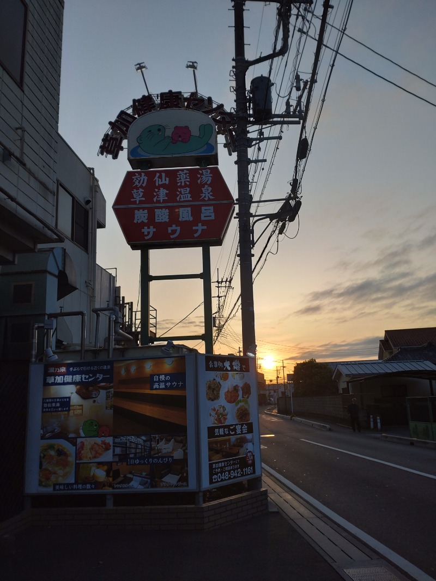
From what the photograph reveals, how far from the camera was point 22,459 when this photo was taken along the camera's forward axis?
6930mm

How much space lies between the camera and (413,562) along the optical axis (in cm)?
512

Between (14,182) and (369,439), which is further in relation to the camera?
(369,439)

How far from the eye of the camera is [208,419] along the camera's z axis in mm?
6855

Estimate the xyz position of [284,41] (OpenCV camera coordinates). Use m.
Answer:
(1.72, -6.46, 11.58)

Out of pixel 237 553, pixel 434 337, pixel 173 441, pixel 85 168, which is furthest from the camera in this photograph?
pixel 434 337

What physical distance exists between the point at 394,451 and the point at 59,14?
52.9ft

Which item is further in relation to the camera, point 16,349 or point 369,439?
point 369,439

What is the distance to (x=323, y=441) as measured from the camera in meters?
19.1

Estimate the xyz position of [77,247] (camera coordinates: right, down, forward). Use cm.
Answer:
(-501, -154, 1585)

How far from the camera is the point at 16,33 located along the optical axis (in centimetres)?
857

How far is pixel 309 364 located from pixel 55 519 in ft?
180

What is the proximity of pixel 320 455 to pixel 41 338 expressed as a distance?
1041 centimetres

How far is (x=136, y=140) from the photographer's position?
1083 cm

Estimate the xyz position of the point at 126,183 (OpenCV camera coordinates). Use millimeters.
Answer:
(-2109, -2461, 10305)

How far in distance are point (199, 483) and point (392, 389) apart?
2840 centimetres

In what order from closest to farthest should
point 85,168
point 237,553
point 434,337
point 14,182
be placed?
point 237,553
point 14,182
point 85,168
point 434,337

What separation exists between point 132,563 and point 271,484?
5.32m

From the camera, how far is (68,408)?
23.2ft

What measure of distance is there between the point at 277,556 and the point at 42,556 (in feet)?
9.45

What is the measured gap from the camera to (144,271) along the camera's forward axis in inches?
396

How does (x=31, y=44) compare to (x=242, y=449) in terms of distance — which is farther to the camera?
(x=31, y=44)

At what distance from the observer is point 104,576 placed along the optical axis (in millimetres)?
4848
